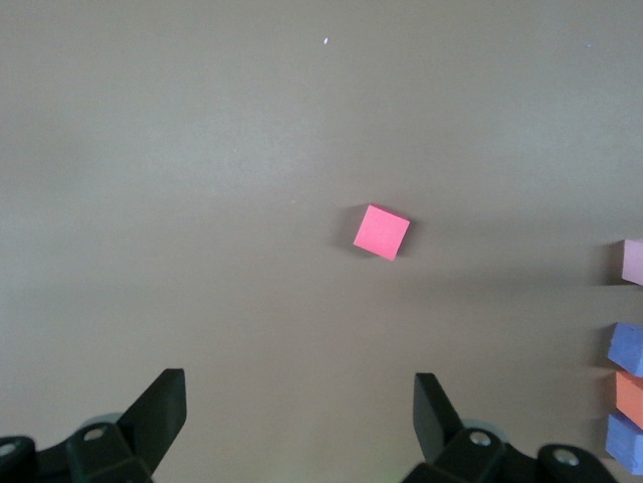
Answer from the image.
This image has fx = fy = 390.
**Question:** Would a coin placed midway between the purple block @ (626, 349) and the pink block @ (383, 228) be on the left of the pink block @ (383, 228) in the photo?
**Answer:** no

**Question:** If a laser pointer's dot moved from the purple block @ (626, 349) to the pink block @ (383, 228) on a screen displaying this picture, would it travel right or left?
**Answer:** left

